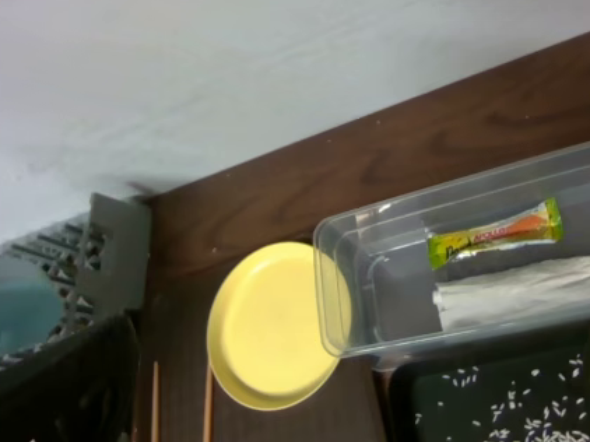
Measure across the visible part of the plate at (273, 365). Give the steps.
Real size ≈ 18.3 cm
Edge pixels: (250, 255), (284, 408)
Size in pixels = √((284 − 250)² + (408 − 255)²) = 157 px
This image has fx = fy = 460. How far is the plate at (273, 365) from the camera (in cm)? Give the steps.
Distance = focal length × real size / size in pixels = 460 × 18.3 / 157 = 53.6 cm
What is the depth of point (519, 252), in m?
0.455
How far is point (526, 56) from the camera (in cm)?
56.1
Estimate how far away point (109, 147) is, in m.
0.602
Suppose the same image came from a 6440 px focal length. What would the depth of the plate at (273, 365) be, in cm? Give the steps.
Distance = focal length × real size / size in pixels = 6440 × 18.3 / 157 = 750.6 cm
